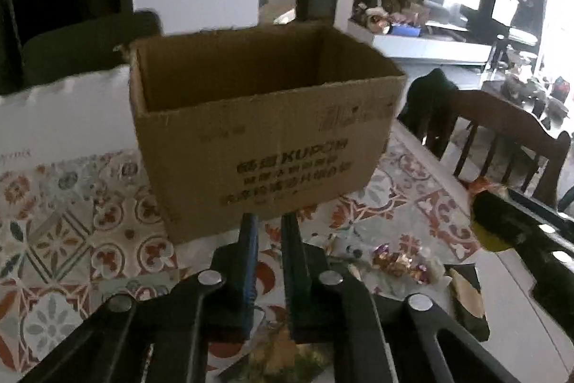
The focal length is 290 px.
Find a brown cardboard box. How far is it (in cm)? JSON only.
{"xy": [268, 122], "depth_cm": 20.6}
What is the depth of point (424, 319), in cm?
6.1
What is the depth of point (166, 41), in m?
0.275
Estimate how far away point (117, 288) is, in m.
0.221
